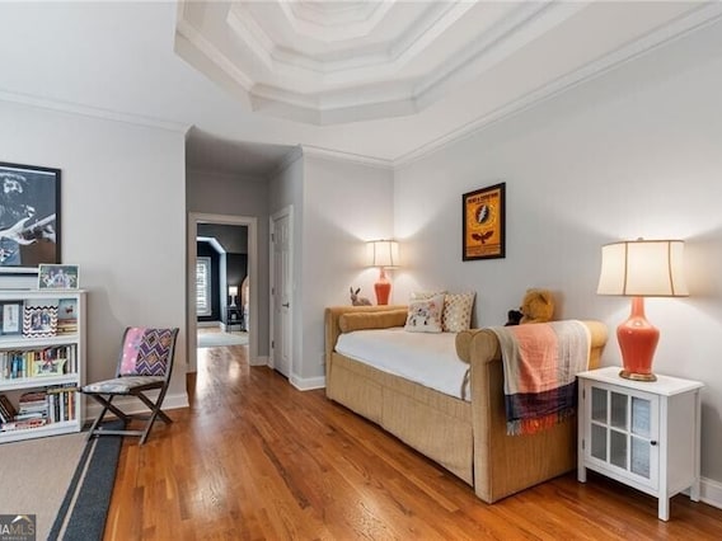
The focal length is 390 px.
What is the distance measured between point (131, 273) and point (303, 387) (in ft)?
6.43

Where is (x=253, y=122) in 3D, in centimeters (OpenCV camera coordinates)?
(-96, -133, 349)

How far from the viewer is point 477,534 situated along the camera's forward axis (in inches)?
69.8

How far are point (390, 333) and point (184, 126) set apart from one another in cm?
261

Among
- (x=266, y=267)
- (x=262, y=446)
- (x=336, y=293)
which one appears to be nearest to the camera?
(x=262, y=446)

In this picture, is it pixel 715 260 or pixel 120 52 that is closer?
pixel 715 260

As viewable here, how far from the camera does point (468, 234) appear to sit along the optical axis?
11.7ft

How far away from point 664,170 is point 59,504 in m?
3.72

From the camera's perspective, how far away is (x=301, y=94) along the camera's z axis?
11.1ft

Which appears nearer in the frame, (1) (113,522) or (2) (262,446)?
(1) (113,522)

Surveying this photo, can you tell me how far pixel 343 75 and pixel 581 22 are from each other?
67.5 inches

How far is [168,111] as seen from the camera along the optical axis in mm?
3216

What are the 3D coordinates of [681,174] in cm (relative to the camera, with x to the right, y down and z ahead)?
(178, -53, 214)

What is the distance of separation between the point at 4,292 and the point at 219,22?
7.64ft

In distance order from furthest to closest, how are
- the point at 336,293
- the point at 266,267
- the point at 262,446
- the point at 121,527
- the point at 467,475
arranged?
the point at 266,267, the point at 336,293, the point at 262,446, the point at 467,475, the point at 121,527

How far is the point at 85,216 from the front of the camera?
3.17m

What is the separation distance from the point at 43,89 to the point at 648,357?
4315 mm

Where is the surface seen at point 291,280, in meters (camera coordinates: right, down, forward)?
(-0.78, 0.11, 4.40)

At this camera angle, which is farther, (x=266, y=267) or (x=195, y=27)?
(x=266, y=267)

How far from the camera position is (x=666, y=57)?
2.19m

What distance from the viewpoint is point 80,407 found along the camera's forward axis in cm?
294

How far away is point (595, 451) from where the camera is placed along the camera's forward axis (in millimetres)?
2175

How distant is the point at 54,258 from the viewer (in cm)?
304
